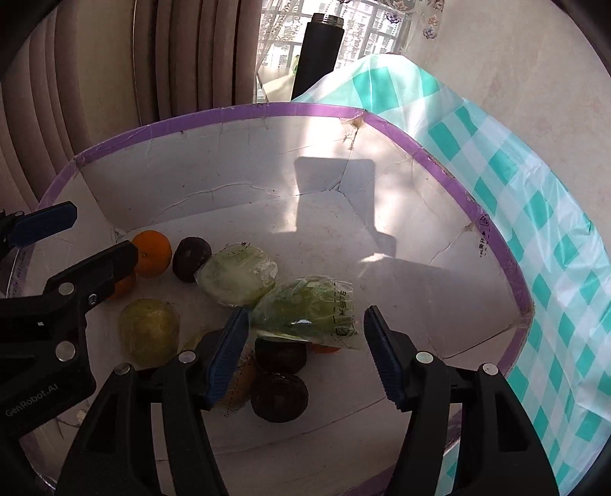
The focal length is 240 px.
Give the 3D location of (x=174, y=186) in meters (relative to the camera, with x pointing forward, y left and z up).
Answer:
(0.211, 0.139, 0.069)

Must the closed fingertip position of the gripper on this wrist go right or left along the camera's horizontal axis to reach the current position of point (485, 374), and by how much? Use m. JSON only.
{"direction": "right", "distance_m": 0.062}

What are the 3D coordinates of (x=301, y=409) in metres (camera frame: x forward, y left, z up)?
(0.136, 0.004, -0.108)

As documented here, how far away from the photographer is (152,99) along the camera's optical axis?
47.6 cm

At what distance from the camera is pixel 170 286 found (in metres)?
0.194

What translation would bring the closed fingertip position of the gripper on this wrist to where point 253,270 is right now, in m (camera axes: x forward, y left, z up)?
(0.050, 0.043, 0.023)

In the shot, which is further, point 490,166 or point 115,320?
point 490,166

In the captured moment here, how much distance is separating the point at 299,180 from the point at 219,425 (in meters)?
0.261

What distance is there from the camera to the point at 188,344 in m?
0.146

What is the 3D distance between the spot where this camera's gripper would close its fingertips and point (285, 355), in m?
0.048

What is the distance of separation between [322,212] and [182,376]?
237 mm

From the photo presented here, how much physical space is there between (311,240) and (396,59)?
0.254 meters

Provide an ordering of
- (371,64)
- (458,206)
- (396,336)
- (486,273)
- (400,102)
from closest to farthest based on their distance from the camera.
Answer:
(396,336), (486,273), (458,206), (371,64), (400,102)

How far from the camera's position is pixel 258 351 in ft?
0.516

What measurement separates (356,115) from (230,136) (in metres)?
0.129

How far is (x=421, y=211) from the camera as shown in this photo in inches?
7.75

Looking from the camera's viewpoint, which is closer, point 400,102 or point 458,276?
point 458,276

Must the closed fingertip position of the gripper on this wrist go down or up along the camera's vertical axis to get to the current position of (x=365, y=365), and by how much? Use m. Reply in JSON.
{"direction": "down", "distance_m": 0.059}

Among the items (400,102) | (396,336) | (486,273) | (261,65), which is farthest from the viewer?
(261,65)

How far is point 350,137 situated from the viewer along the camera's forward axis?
0.770 ft

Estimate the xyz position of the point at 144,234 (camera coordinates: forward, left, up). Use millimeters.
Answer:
(174, 146, 16)

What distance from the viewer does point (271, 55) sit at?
27.09 inches

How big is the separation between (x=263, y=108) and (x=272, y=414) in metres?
0.248

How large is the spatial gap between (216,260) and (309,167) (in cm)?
14.8

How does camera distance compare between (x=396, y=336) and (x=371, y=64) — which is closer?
(x=396, y=336)

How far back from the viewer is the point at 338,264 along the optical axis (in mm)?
235

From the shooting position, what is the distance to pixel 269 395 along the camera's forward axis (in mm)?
134
